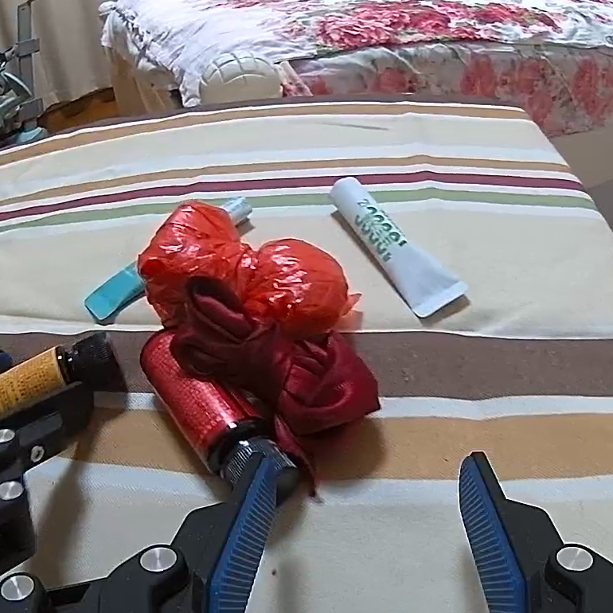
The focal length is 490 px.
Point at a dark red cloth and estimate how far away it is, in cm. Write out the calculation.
Position in the image: (316, 385)
Edges: (185, 292), (350, 422)
Apparent size = √((350 − 185)² + (422 − 292)²) = 210 px
Physical size ≈ 6.3 cm
Depth = focal length × physical size ÷ apparent size = 490 × 6.3 ÷ 210 = 14.7 cm
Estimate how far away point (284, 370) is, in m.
0.147
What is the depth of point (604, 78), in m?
0.777
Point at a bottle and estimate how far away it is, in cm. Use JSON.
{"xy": [218, 421], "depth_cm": 13.6}
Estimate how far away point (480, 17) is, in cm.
63.8
